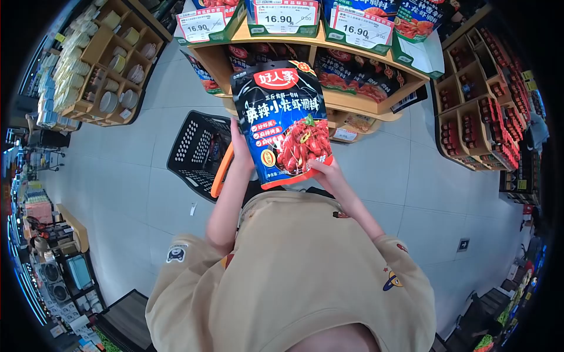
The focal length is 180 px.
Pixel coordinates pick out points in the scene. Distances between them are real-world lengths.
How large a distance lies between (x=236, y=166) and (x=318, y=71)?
558 millimetres

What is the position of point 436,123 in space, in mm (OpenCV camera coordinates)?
(1693, -641, 1298)

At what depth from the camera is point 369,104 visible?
27.63 inches

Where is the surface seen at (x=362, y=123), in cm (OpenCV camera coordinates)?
(48.9, -35.1, 93.5)

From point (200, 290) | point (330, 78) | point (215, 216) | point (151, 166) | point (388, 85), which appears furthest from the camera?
point (151, 166)

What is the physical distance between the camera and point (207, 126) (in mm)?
1156

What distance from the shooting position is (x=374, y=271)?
0.203m

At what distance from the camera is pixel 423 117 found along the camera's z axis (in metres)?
1.330

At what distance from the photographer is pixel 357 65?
49.5 centimetres

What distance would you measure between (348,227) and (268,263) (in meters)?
0.179

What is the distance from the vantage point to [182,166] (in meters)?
1.076

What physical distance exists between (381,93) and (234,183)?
67.6 centimetres

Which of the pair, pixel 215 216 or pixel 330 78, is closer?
pixel 215 216

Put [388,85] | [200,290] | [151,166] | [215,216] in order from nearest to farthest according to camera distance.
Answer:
[200,290]
[215,216]
[388,85]
[151,166]

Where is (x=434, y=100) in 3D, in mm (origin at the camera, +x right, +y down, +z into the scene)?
(1712, -913, 1267)

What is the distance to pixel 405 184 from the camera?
4.580 feet

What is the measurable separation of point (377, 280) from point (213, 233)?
325 millimetres

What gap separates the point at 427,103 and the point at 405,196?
3.452 ft

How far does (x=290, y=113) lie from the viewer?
0.320 m

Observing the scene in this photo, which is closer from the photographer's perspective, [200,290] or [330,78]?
[200,290]

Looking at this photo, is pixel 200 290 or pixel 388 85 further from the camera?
pixel 388 85

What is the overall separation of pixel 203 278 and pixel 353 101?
838 millimetres

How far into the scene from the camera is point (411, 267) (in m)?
0.208
